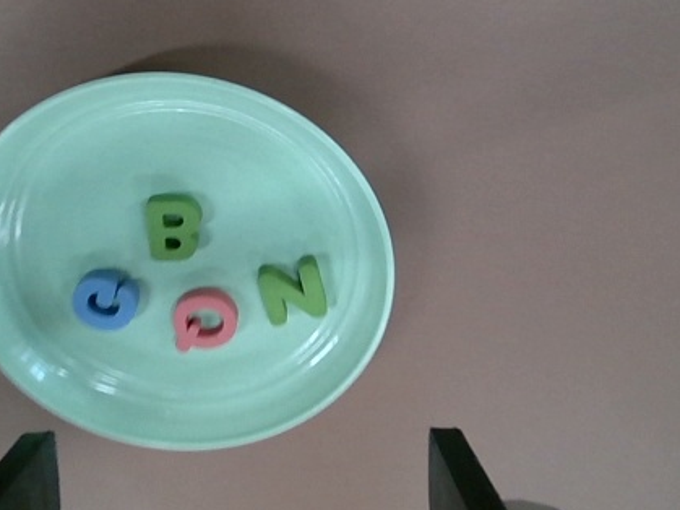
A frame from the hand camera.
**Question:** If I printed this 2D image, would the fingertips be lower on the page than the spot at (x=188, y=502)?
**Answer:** No.

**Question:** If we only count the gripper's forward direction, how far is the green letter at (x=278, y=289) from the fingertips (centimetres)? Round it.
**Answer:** Looks like 14 centimetres.

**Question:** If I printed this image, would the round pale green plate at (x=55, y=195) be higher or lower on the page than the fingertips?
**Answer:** In the image, the round pale green plate at (x=55, y=195) appears higher than the fingertips.

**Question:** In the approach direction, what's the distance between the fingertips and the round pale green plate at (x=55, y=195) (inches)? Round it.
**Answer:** About 5 inches along the axis.

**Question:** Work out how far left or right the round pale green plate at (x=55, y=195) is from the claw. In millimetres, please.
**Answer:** It's 93 millimetres left.

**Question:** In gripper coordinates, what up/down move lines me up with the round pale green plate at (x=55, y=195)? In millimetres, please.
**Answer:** Shift 52 millimetres up.

